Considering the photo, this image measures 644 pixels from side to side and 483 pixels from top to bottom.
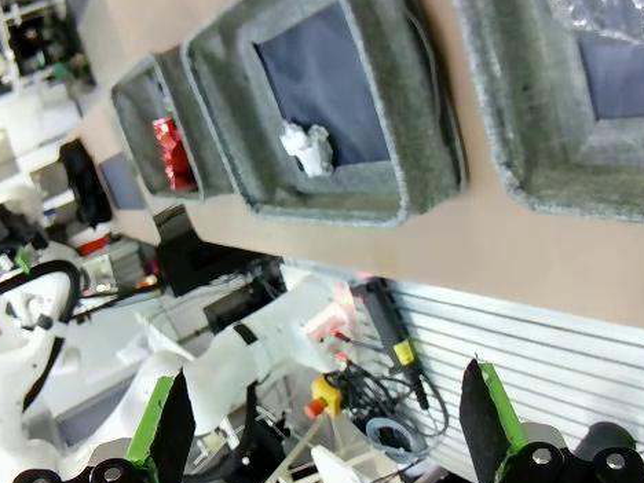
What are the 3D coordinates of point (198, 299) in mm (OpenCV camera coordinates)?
(-743, 350, 2968)

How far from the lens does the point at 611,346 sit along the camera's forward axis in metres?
0.491

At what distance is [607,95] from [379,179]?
0.831 feet

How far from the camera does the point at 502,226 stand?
39.4cm

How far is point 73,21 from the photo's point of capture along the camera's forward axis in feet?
13.037

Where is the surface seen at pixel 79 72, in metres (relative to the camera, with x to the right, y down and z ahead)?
(-2.269, -1.612, 4.174)

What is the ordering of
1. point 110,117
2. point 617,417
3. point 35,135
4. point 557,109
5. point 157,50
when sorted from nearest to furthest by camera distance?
point 557,109, point 617,417, point 157,50, point 110,117, point 35,135

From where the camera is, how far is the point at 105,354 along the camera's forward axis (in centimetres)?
260.8

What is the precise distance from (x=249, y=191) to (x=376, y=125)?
0.633 feet

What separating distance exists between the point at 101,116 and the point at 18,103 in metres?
3.587

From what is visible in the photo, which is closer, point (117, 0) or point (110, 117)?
point (117, 0)

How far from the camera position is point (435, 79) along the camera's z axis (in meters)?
0.365

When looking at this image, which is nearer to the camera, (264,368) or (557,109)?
(557,109)

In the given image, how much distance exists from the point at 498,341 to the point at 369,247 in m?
0.247

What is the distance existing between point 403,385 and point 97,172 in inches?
76.64

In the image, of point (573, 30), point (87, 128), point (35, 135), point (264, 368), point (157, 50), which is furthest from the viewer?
point (35, 135)

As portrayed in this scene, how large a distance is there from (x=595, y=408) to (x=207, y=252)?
1.638 metres

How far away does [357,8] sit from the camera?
32.3 cm

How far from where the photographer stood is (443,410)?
32.75 inches

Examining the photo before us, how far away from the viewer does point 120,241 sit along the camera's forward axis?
7.940ft

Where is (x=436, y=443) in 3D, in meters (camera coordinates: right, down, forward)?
(0.227, 0.389, 0.904)

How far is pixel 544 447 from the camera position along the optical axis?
0.096 meters

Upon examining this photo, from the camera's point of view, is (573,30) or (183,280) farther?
(183,280)
